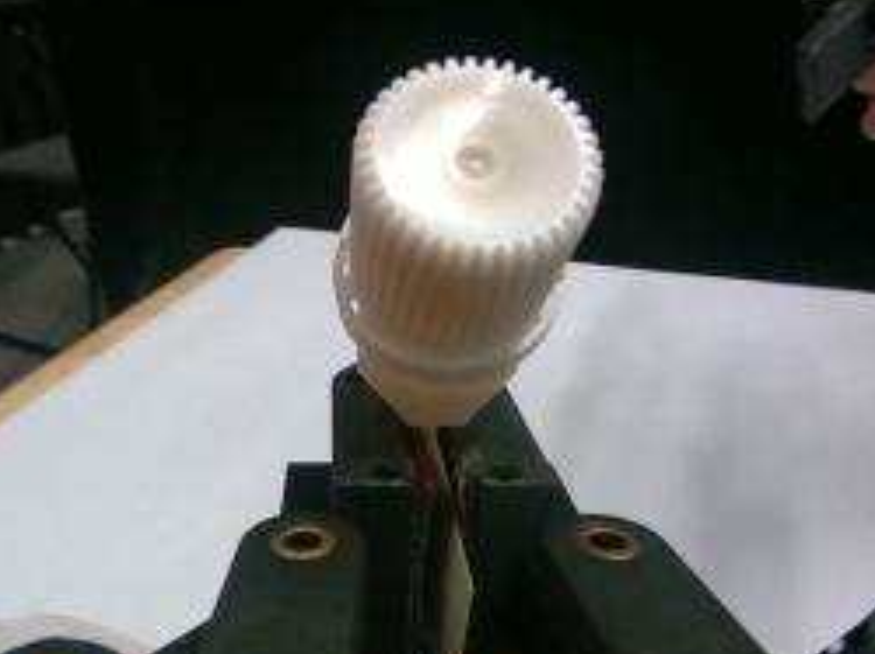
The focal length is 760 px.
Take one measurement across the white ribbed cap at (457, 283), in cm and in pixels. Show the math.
Physical size ≈ 4.0 cm
Opposite edges: (434, 425), (494, 63)
Apparent size = sqrt((494 - 434)^2 + (425 - 63)^2) = 367 px
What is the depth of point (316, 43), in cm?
129.4
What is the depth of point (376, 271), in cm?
7.8
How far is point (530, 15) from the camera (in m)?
1.127
